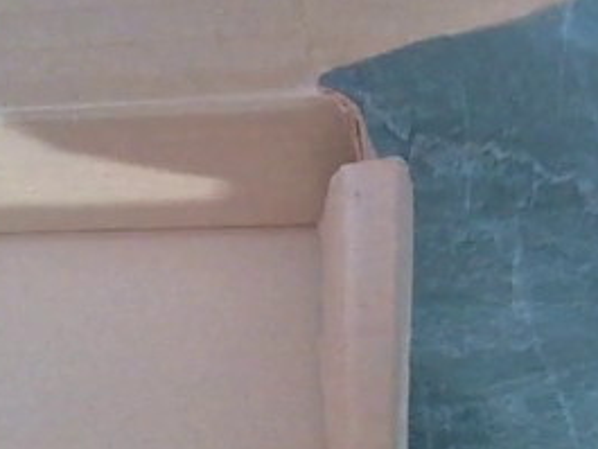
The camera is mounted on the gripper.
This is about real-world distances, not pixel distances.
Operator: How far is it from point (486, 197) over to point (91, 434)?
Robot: approx. 8.0 centimeters
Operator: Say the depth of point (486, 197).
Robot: approx. 15.7 centimeters
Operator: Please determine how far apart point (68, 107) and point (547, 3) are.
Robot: approx. 9.1 centimeters
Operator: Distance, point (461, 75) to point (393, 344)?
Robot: approx. 8.0 centimeters
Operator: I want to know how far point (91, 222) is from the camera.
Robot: approx. 16.2 centimeters
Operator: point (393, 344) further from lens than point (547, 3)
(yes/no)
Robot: no
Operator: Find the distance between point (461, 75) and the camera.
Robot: approx. 16.3 centimeters
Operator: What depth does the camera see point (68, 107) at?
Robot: approx. 16.7 centimeters
